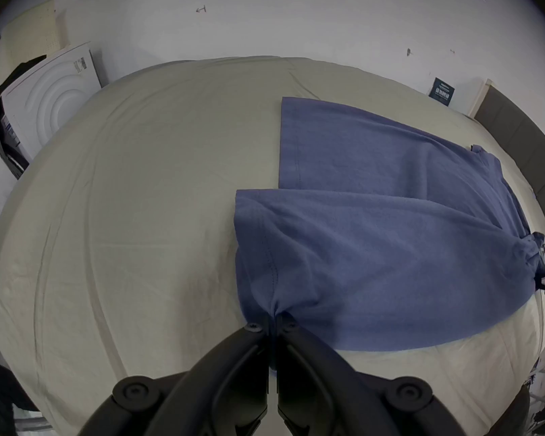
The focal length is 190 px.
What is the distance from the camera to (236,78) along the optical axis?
367mm

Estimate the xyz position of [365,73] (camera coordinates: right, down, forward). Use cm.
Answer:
(38.8, -61.8, 59.9)

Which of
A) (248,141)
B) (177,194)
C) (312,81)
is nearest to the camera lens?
(177,194)

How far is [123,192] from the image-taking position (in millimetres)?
176

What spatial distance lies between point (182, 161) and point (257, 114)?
0.434 feet

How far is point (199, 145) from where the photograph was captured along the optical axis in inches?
8.42

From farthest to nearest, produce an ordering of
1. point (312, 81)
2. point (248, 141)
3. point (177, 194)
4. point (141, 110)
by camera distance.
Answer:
point (312, 81) → point (141, 110) → point (248, 141) → point (177, 194)

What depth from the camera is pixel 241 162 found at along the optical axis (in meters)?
0.20

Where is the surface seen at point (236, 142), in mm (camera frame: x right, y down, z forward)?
(-43, -90, 216)

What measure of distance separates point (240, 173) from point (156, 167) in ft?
0.34

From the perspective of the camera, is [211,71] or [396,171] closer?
[396,171]

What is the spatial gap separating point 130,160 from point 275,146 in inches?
7.53

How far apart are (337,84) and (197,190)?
43.5 cm

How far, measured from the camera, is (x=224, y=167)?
0.19 m

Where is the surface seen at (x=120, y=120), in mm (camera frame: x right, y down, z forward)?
(-305, -205, 277)

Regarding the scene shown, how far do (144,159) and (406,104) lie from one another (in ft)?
2.07

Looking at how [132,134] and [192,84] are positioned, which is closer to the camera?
[132,134]

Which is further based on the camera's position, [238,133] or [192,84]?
[192,84]

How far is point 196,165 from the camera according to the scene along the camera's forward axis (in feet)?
0.64

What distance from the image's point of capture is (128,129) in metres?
0.25

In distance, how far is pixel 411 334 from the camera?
143mm

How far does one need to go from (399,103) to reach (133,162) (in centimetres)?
60.0

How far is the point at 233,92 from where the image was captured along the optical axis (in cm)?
31.1
